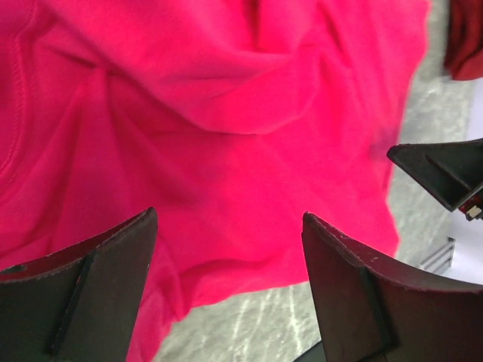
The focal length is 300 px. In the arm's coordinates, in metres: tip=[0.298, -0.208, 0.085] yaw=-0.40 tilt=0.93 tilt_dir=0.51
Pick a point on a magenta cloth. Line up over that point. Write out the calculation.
Magenta cloth: at (235, 116)
Spot straight below the gripper: (167, 193)
Error right in the picture ~ 0.041 m
Error up in the picture ~ 0.052 m
Picture right, in the arm's axes = (cos(yaw), sin(yaw)) = (cos(-0.40), sin(-0.40)) = (0.921, -0.389)
Picture up, in the arm's axes = (-sin(yaw), cos(yaw)) = (0.389, 0.921)
Move = error right * picture right + error up * picture up = 0.041 * (0.921, -0.389) + 0.052 * (0.389, 0.921) = (0.058, 0.032) m
Target = tip + move = (0.298, -0.208) + (0.058, 0.032) = (0.356, -0.176) m
Distance to move = sqrt(0.058**2 + 0.032**2) = 0.066 m
Already lined up (within 0.02 m)? 0.066 >= 0.02, so no
